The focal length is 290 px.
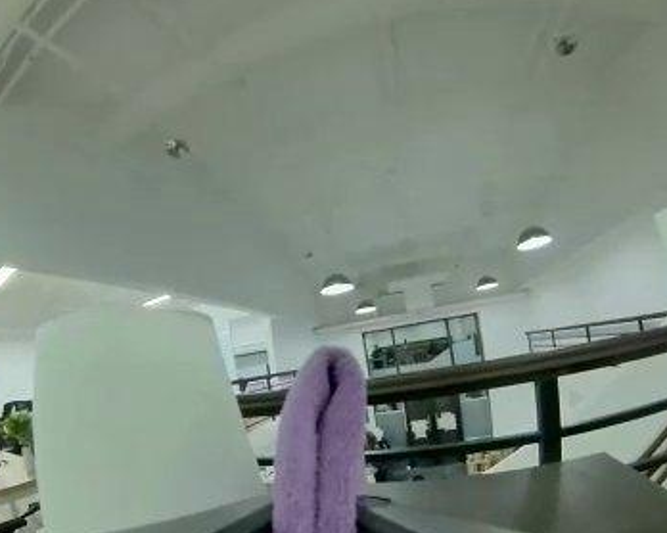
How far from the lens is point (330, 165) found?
11.872 feet

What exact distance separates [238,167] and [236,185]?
286 mm

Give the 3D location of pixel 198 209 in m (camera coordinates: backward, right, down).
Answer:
(-3.454, -1.640, -0.755)

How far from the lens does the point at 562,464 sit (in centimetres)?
47.6

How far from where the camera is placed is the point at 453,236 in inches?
211.78

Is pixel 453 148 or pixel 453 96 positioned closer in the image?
pixel 453 96

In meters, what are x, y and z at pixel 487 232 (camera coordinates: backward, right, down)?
(-5.325, 2.907, -0.738)

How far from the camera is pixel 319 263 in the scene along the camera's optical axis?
5721 mm

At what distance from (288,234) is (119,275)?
8.860 feet

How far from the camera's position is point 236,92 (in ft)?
8.347

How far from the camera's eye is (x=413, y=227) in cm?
501.6

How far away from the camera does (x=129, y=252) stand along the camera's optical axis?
2.554 metres

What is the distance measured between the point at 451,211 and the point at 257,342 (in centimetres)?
430.5

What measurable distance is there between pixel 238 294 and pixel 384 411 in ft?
18.505

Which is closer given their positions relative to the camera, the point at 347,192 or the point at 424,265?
the point at 347,192

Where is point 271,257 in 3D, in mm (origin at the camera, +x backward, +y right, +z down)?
(-4942, -1054, -167)

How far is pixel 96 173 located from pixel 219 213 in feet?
5.489

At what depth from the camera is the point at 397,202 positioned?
4417 mm

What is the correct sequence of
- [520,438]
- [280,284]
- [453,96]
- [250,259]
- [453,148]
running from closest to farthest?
[520,438]
[453,96]
[453,148]
[250,259]
[280,284]

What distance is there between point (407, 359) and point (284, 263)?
3997 mm

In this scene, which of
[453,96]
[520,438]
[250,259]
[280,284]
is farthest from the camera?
[280,284]

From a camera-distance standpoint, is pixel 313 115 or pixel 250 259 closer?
pixel 313 115

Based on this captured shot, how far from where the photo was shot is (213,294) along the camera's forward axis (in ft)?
12.116
